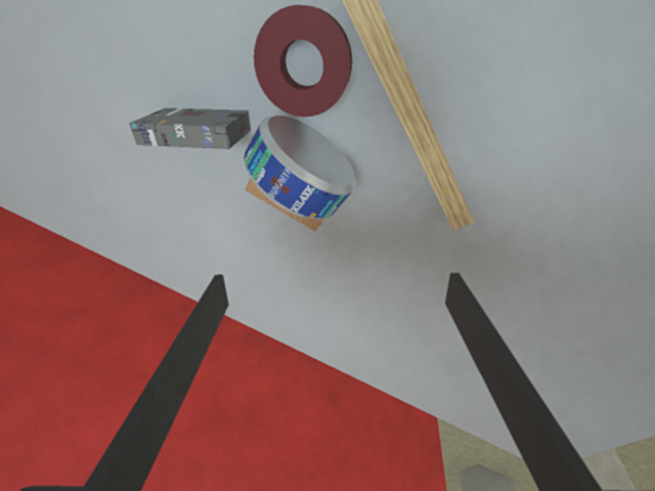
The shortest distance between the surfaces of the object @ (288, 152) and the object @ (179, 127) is 0.011 m.
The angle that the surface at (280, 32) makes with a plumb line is 90°.
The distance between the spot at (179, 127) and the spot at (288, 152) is 0.091 m.
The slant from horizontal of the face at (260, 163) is 38°.
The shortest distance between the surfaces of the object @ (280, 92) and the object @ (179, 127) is 0.027 m.
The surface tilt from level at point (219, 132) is 3°.
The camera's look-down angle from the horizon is 54°.
